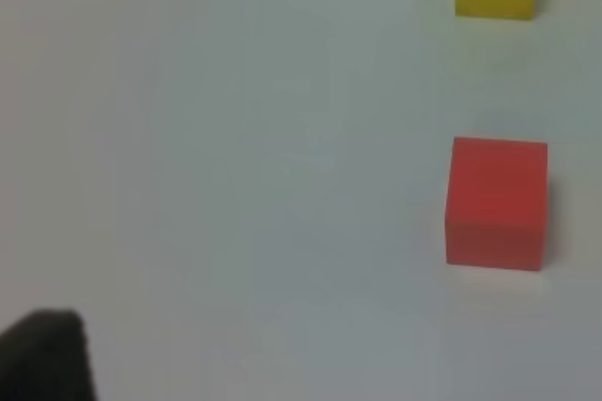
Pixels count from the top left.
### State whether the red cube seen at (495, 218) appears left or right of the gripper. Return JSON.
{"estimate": "right"}

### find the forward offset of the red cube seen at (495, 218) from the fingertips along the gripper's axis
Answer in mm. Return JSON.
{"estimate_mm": 223}

